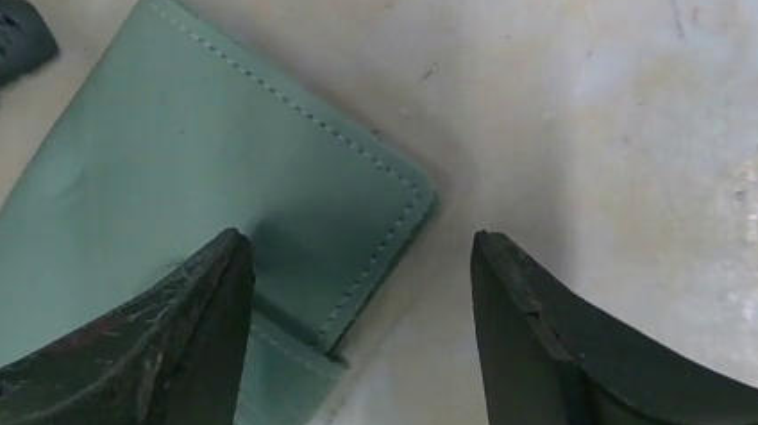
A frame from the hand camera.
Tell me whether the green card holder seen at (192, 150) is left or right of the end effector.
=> For the green card holder seen at (192, 150), it's left.
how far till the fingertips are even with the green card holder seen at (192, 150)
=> It's 0.7 inches.
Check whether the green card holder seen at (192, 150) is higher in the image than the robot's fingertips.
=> Yes.
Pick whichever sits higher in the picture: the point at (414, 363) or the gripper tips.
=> In the picture, the gripper tips appear higher than the point at (414, 363).
